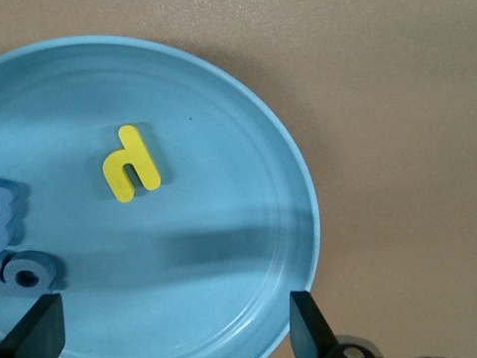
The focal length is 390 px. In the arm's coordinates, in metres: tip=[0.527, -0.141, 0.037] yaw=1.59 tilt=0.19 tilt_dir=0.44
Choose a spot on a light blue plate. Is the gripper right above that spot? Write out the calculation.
Light blue plate: at (219, 216)
Spot straight below the gripper: (175, 249)
Error right in the image ~ 0.022 m
Error up in the image ~ 0.018 m
Image right, in the arm's axes = (cos(yaw), sin(yaw)) = (cos(1.59), sin(1.59)) = (-0.019, 1.000)
Image up, in the arm's axes = (-sin(yaw), cos(yaw)) = (-1.000, -0.019)
Move = error right * image right + error up * image up = 0.022 * (-0.019, 1.000) + 0.018 * (-1.000, -0.019) = (-0.018, 0.022) m
New position = tip + move = (0.527, -0.141) + (-0.018, 0.022) = (0.509, -0.119) m
Length of the move = sqrt((-0.018)**2 + 0.022**2) = 0.028 m
Lined up (within 0.02 m)? 0.028 >= 0.02, so no
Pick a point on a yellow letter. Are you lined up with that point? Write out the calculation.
Yellow letter: at (131, 163)
Spot straight below the gripper: (175, 249)
Error right in the image ~ -0.020 m
Error up in the image ~ 0.050 m
Image right, in the arm's axes = (cos(yaw), sin(yaw)) = (cos(1.59), sin(1.59)) = (-0.019, 1.000)
Image up, in the arm's axes = (-sin(yaw), cos(yaw)) = (-1.000, -0.019)
Move = error right * image right + error up * image up = -0.020 * (-0.019, 1.000) + 0.050 * (-1.000, -0.019) = (-0.050, -0.021) m
New position = tip + move = (0.527, -0.141) + (-0.050, -0.021) = (0.477, -0.162) m
Length of the move = sqrt((-0.050)**2 + (-0.021)**2) = 0.054 m
Lined up (within 0.02 m)? 0.054 >= 0.02, so no
